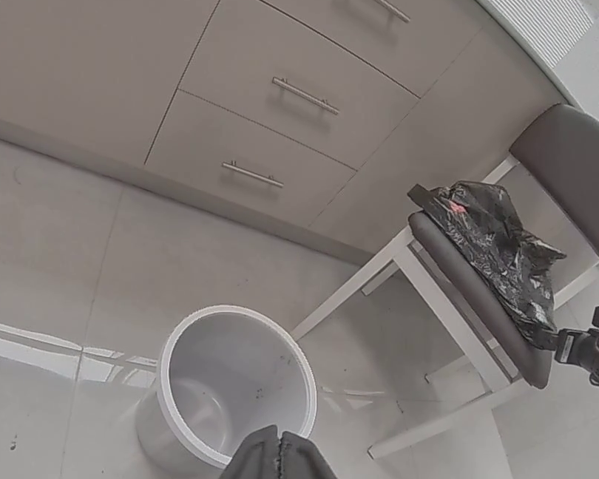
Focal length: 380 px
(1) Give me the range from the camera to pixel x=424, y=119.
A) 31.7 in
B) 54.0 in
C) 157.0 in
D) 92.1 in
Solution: A) 31.7 in
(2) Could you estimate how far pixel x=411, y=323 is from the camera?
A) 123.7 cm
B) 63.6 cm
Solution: A) 123.7 cm
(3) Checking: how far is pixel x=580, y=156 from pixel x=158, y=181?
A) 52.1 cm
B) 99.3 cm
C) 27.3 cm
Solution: B) 99.3 cm
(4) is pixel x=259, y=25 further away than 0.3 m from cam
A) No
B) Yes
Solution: B) Yes
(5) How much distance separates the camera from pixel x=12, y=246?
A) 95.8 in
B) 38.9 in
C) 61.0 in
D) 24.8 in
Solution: D) 24.8 in
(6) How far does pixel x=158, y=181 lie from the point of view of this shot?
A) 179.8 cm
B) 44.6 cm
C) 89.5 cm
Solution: C) 89.5 cm
